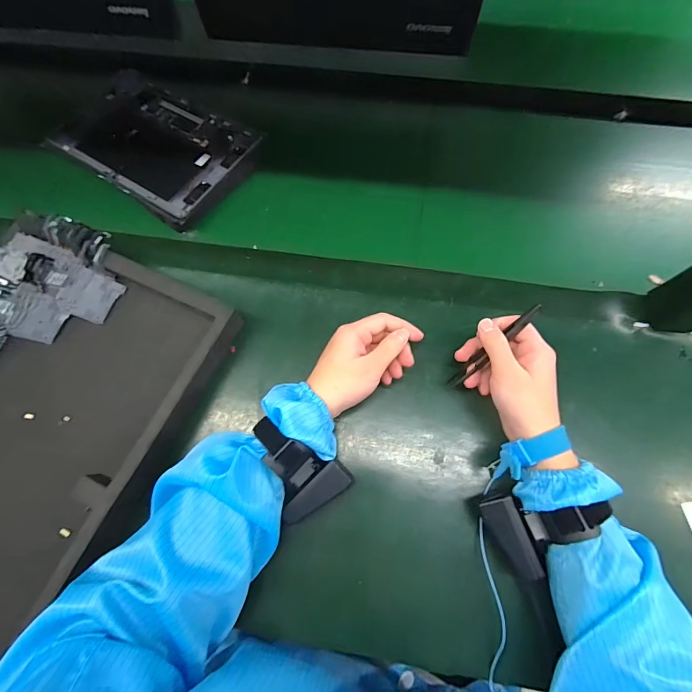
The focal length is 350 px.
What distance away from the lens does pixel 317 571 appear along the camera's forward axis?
344 millimetres

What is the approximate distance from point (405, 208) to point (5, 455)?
0.551 m

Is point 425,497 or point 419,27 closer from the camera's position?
point 425,497

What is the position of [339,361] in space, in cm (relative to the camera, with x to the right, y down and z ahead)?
(-0.6, 1.5, 32.5)

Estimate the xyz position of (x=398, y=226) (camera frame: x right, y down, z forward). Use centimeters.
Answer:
(7.6, -17.1, 50.5)

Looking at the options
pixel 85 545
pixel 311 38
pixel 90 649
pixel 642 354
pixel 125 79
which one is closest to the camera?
pixel 90 649

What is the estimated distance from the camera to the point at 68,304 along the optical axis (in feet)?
1.262

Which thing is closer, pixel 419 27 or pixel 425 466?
pixel 425 466

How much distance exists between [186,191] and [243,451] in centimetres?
35.4

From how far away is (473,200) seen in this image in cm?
84.5

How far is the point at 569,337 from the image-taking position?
39.3 centimetres

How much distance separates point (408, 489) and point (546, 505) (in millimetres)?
124

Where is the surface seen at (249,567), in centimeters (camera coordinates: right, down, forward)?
(-8.0, 18.4, 29.3)

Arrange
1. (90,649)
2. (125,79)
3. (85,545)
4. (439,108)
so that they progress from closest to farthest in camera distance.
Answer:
(90,649), (85,545), (125,79), (439,108)

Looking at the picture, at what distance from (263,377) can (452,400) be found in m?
0.208

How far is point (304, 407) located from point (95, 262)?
0.299 metres

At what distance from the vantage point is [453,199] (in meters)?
0.852

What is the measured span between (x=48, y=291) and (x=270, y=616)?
404mm

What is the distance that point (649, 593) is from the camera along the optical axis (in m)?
0.257

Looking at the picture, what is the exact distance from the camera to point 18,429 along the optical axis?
36.3 centimetres

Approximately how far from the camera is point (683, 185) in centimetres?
47.8

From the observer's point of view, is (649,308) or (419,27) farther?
(419,27)

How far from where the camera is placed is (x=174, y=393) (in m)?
0.349
